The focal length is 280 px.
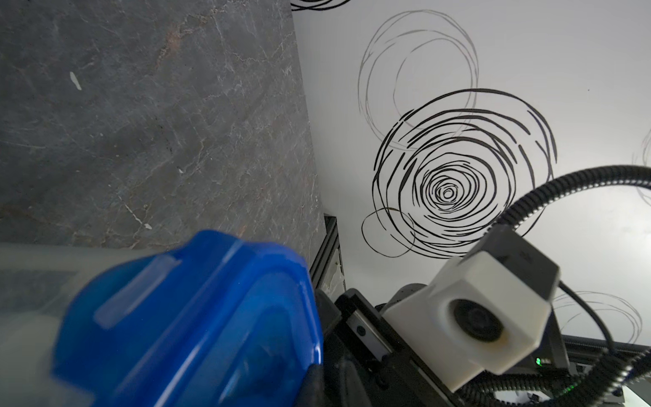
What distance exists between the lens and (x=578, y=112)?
421 millimetres

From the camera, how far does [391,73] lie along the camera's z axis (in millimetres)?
468

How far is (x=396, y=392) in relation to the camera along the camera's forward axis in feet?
0.47

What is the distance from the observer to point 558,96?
41.8 centimetres

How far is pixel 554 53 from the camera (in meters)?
0.40

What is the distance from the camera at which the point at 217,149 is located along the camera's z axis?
0.880ft

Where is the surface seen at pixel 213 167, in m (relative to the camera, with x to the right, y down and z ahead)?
(-0.104, -0.031, 0.264)

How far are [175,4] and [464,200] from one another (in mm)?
508

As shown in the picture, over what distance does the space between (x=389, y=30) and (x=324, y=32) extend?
0.10 m

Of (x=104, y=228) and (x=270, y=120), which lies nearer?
(x=104, y=228)

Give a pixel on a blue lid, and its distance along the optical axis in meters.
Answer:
(190, 346), 0.062 meters

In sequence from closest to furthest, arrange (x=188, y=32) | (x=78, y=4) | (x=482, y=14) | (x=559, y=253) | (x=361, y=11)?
(x=78, y=4), (x=188, y=32), (x=482, y=14), (x=361, y=11), (x=559, y=253)

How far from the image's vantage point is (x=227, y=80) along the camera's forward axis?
280 mm

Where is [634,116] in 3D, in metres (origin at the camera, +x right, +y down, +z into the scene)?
(0.448, -0.118, 0.404)

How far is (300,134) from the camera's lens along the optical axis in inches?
17.74

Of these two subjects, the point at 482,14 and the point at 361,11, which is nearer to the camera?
the point at 482,14

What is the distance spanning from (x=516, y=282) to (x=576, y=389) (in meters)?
0.09

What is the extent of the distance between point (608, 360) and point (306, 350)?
149mm
